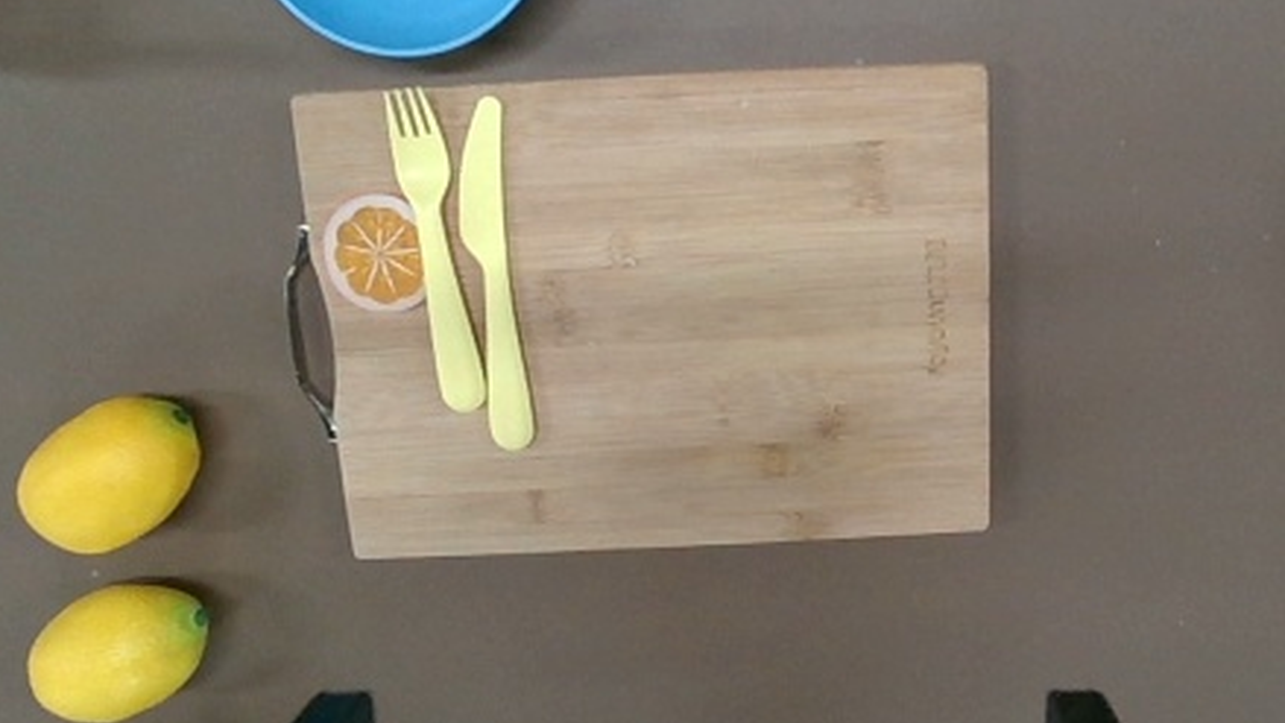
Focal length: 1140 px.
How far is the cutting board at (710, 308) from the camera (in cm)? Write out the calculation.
Actual span ≈ 32.2 cm
Edges: (330, 325), (988, 297)
Span in pixels = √((988 − 330)² + (325 − 297)²) = 659 px
Distance = focal length × actual span ÷ span in pixels = 1140 × 32.2 ÷ 659 = 55.7 cm
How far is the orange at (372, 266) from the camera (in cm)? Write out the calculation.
Actual span ≈ 5.5 cm
Edges: (364, 197), (378, 311)
Span in pixels = √((378 − 364)² + (311 − 197)²) = 115 px
Distance = focal length × actual span ÷ span in pixels = 1140 × 5.5 ÷ 115 = 54.5 cm
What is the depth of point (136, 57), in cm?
53.6
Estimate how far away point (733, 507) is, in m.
0.579
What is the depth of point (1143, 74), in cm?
55.0
